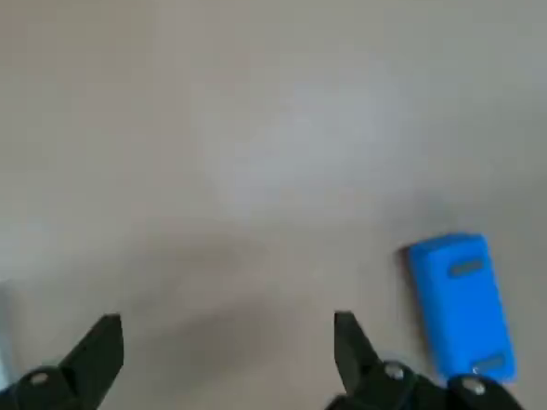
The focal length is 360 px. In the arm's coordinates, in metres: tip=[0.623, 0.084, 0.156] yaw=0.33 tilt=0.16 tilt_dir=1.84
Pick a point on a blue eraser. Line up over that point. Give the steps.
Blue eraser: pixel (450, 265)
Where the gripper would land: (240, 261)
Offset right in the image ≈ 0.163 m
Offset up in the image ≈ -0.001 m
Image right, in the arm's axes = (cos(yaw), sin(yaw)) = (cos(0.33), sin(0.33)) = (0.946, 0.324)
Image up, in the arm's axes = (-sin(yaw), cos(yaw)) = (-0.324, 0.946)
Move = offset right * image right + offset up * image up = 0.163 * (0.946, 0.324) + (-0.001) * (-0.324, 0.946) = (0.155, 0.052) m
New position = tip + move = (0.623, 0.084) + (0.155, 0.052) = (0.778, 0.136) m
Distance to move = sqrt(0.155^2 + 0.052^2) = 0.163 m
Lined up to begin with (within 0.02 m)? 0.163 >= 0.02, so no
